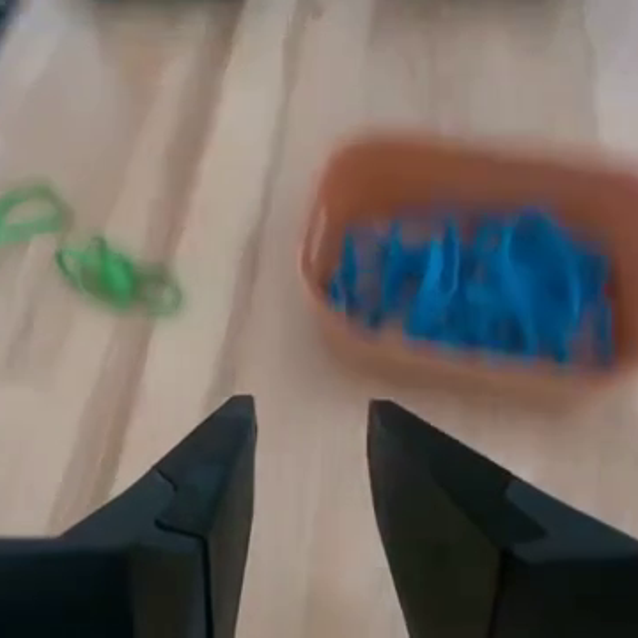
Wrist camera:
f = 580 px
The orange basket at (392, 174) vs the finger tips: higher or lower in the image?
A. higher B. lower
A
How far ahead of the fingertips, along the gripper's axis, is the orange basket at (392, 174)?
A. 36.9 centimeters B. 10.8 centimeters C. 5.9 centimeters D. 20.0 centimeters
D
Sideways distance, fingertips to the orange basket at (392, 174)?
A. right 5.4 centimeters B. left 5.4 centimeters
A
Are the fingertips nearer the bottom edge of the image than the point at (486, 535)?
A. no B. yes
A
